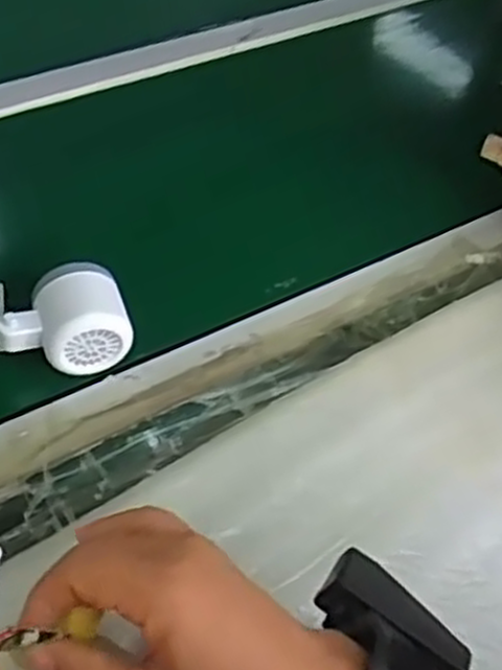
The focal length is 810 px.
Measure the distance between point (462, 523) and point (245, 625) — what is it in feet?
0.72

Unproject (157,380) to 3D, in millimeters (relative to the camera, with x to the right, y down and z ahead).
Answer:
(-63, 31, 538)

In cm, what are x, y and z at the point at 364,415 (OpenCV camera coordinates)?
(7.3, 5.3, 53.6)

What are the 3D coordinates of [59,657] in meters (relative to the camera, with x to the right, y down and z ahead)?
(-0.077, 0.130, 0.315)

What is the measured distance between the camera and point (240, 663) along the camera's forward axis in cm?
30.7

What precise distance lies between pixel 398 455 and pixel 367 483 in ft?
0.10

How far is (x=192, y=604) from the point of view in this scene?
306 millimetres

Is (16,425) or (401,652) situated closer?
(401,652)

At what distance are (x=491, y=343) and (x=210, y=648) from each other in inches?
14.39

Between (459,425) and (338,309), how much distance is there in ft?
0.40

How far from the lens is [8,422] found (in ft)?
1.64

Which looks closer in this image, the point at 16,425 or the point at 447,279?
the point at 16,425

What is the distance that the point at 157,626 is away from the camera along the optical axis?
0.993 ft

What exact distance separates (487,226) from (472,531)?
289mm

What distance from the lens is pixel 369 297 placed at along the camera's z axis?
60.9 centimetres

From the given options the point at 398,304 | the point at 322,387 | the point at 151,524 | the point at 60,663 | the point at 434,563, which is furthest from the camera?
the point at 398,304

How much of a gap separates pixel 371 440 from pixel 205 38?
0.49m

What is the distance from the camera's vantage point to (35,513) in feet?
1.51

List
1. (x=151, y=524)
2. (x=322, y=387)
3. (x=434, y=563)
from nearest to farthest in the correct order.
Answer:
1. (x=151, y=524)
2. (x=434, y=563)
3. (x=322, y=387)

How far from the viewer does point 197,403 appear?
0.53m

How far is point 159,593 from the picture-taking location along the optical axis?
0.999ft

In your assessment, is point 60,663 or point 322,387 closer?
point 60,663

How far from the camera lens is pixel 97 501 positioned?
1.569 ft
